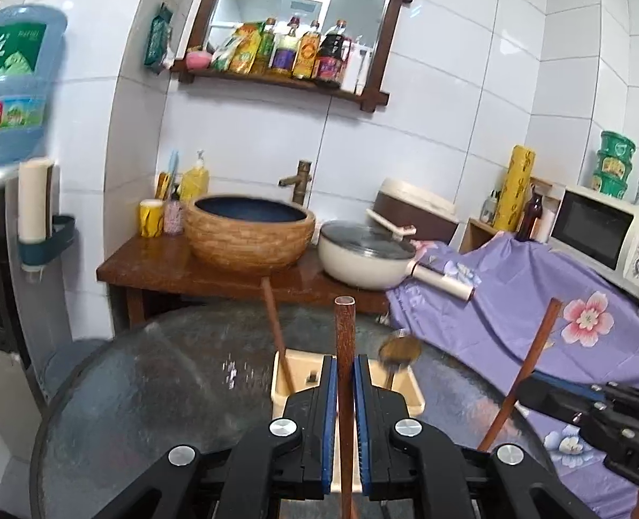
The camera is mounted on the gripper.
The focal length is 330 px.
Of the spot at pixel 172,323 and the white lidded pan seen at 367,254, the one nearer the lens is the spot at pixel 172,323.
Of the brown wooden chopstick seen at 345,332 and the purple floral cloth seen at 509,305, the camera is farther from the purple floral cloth.
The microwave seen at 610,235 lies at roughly 69.6 centimeters from the camera.
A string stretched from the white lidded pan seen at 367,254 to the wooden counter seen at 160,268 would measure 54.0 centimeters.
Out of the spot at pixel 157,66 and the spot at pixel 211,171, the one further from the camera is the spot at pixel 211,171.
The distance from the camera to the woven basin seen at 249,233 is 77.8 centimeters.
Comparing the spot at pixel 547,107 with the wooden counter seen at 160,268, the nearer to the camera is the wooden counter seen at 160,268.
